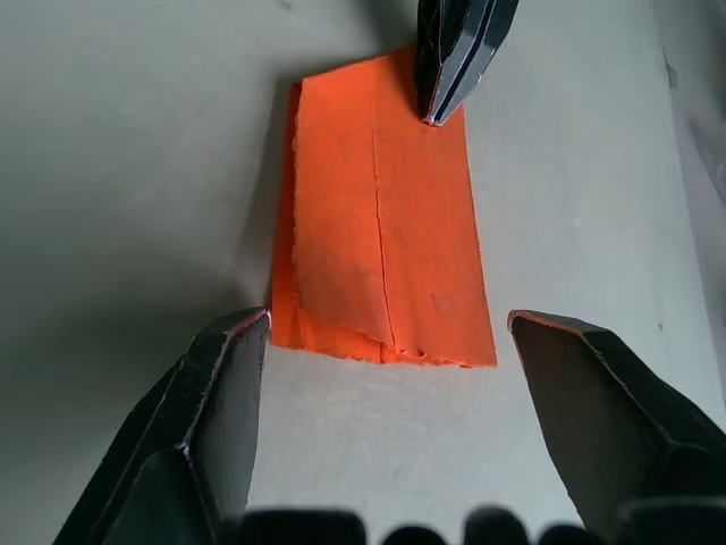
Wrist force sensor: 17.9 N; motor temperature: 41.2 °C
<question>Let me know whether the point at (617, 380) is farther from the camera than 6 inches.</question>
<answer>no</answer>
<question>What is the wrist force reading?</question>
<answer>17.9 N</answer>
<question>Which is further off, the paper at (386, 227) or the point at (229, 235)? Answer in a sentence.</question>
<answer>Between the paper at (386, 227) and the point at (229, 235), the more distant from the lens is the paper at (386, 227).</answer>
<question>Which is nearer in depth, the point at (650, 400) or the point at (407, 338)? Answer in a sentence.</question>
<answer>From the camera's viewpoint, the closer of the point at (650, 400) and the point at (407, 338) is the point at (650, 400).</answer>
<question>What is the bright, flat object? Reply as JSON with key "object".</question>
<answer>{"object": "folded paper"}</answer>
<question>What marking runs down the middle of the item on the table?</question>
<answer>A thin crease runs lengthwise down its middle.</answer>
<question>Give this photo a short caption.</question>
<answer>Robot gripper over folded orange paper</answer>
